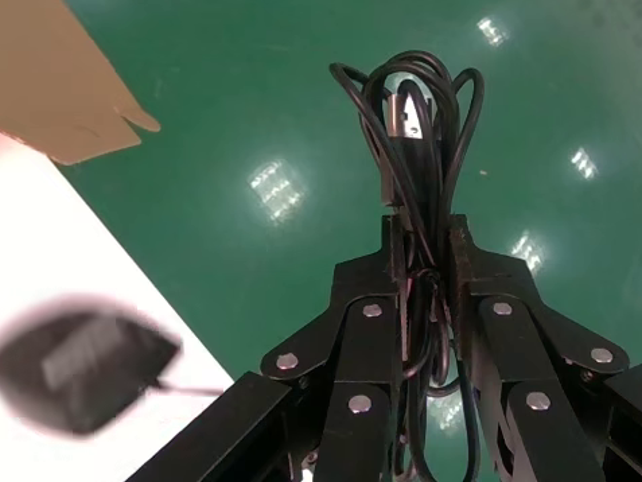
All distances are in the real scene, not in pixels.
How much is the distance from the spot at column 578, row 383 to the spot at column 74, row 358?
413 mm
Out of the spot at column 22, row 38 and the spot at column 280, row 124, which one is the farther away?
the spot at column 280, row 124
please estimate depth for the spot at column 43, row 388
424 mm
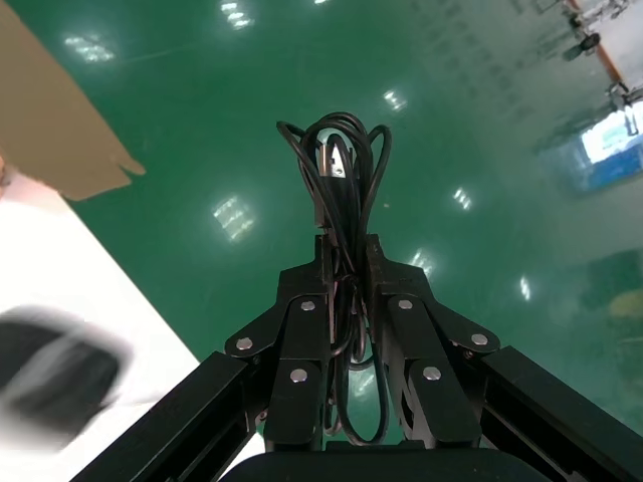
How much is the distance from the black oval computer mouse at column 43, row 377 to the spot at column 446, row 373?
412 mm
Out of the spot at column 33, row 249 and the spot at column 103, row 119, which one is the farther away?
the spot at column 103, row 119
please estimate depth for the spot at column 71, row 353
404 mm
